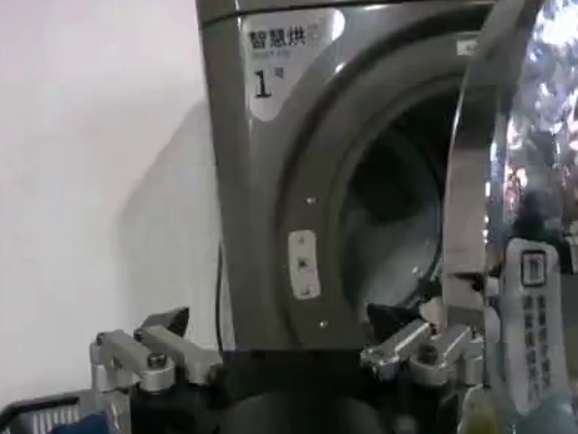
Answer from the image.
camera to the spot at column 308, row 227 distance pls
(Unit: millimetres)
about 533 mm

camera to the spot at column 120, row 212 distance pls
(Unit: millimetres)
about 1321 mm

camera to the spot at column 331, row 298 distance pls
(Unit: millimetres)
about 544 mm

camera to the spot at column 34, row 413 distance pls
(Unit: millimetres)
about 1030 mm

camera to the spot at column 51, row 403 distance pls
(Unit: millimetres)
about 1056 mm

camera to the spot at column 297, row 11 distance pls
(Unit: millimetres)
about 494 mm

